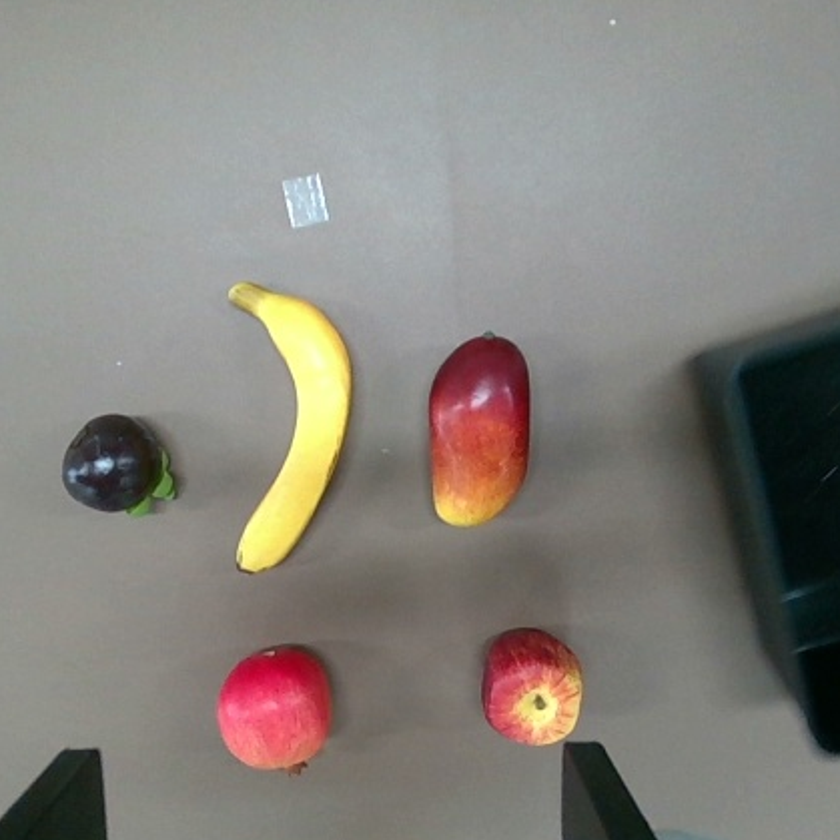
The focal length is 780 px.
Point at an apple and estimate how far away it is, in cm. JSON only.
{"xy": [530, 666], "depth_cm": 49.7}
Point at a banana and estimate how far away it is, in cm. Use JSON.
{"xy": [315, 355], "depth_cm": 48.3}
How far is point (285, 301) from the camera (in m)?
0.49
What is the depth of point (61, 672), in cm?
56.7
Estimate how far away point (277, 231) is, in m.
0.50
